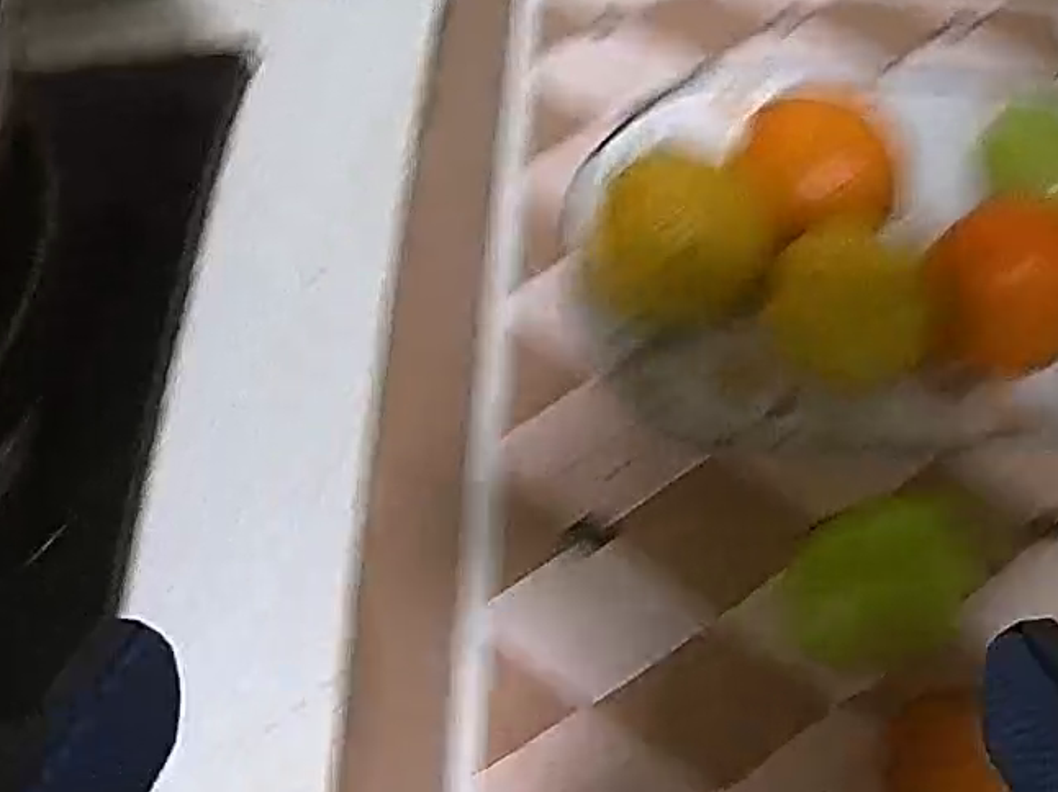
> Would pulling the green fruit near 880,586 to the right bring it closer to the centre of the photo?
no
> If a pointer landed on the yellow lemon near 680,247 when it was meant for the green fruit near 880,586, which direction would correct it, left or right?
right
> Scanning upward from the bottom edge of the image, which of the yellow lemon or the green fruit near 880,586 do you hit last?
the yellow lemon
